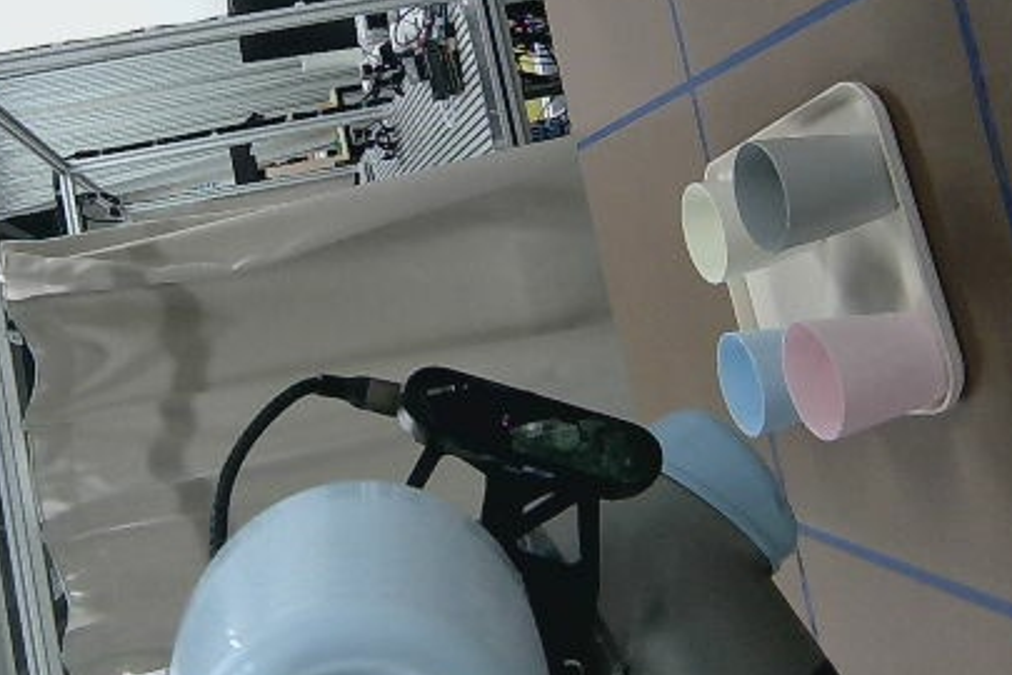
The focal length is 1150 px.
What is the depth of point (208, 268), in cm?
193.9
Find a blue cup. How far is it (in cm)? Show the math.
Location: (755, 393)
Edge pixels: (747, 332), (763, 434)
Size in the image = √((763 − 747)² + (434 − 332)²) = 103 px
Physical size ≈ 7.2 cm
Depth = focal length × physical size / size in the image = 1150 × 7.2 / 103 = 80.4 cm
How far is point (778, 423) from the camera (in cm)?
81.3
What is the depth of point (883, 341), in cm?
71.3
